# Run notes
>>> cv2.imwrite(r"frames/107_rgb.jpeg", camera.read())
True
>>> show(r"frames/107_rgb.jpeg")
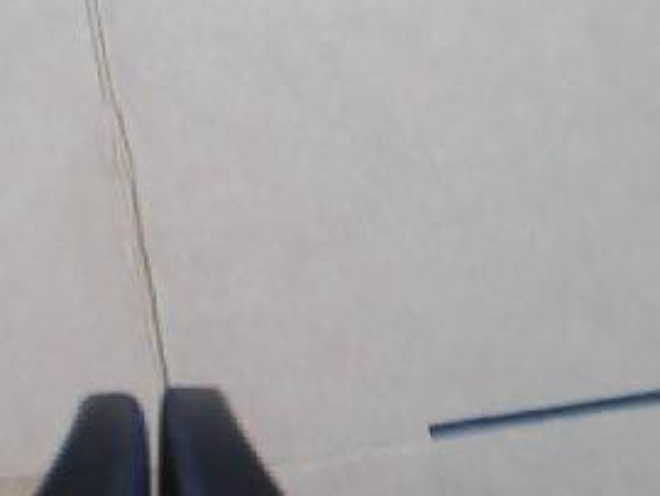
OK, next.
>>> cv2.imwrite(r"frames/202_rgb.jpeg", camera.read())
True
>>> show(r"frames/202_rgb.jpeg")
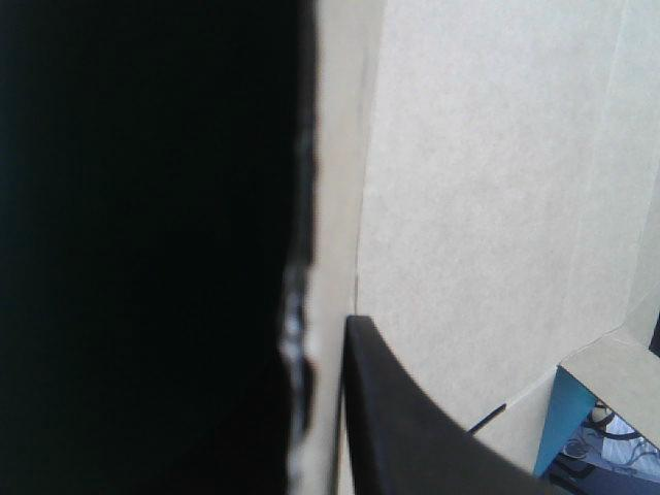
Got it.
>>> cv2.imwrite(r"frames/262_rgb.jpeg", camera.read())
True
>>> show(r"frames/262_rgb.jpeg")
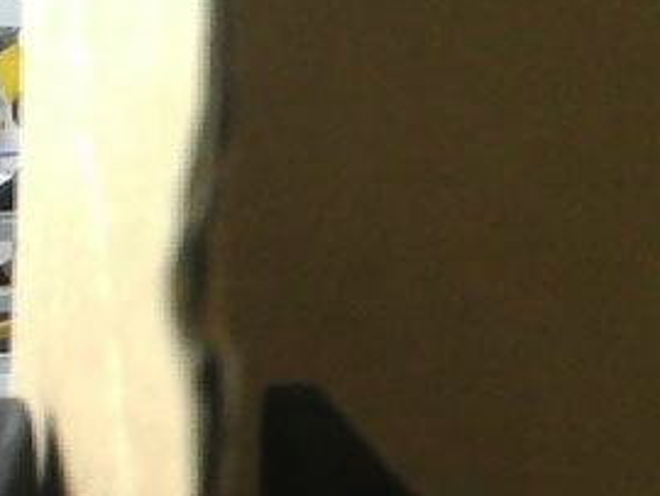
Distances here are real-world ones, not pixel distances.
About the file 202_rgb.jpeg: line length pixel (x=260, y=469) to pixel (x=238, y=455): 5 millimetres.
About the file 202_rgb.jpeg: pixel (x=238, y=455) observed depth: 67 millimetres.
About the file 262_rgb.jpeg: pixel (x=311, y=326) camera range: 114 millimetres.
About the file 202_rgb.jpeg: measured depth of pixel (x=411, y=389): 85 millimetres.
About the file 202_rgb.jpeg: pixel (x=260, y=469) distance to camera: 63 millimetres.
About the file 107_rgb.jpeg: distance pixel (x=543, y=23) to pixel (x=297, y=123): 73 millimetres.
